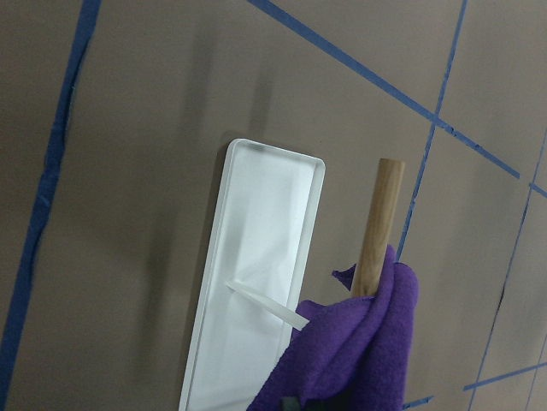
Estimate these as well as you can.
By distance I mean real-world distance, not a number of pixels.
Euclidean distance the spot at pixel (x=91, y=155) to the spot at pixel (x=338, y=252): 27 centimetres
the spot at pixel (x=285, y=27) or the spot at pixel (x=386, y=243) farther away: The spot at pixel (x=285, y=27)
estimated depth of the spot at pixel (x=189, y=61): 28 centimetres
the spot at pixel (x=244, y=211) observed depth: 34 centimetres
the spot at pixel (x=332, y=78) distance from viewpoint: 38 centimetres
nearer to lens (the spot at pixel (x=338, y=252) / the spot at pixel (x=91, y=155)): The spot at pixel (x=91, y=155)
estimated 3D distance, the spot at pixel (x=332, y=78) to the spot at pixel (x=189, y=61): 15 centimetres
